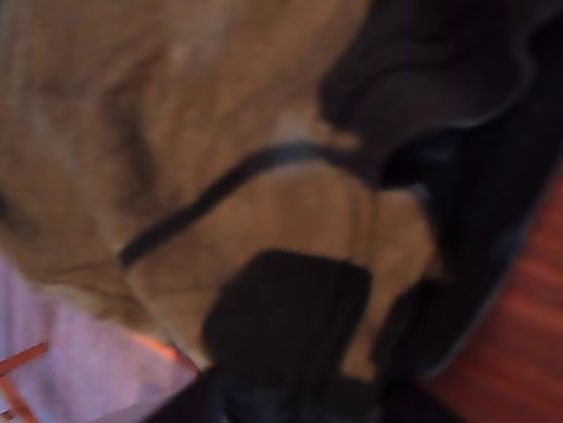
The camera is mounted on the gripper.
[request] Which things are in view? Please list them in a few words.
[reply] Brown fabric item with dark trim, pale purplish surface, reddish surface
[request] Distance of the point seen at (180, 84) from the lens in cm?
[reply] 15.2 cm
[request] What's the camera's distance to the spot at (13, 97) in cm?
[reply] 19.9 cm
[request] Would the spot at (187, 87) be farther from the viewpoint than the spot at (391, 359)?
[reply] yes
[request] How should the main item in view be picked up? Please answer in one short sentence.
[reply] Pinch a loose fold of the material gently and lift it slowly.
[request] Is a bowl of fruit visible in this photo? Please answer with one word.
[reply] No
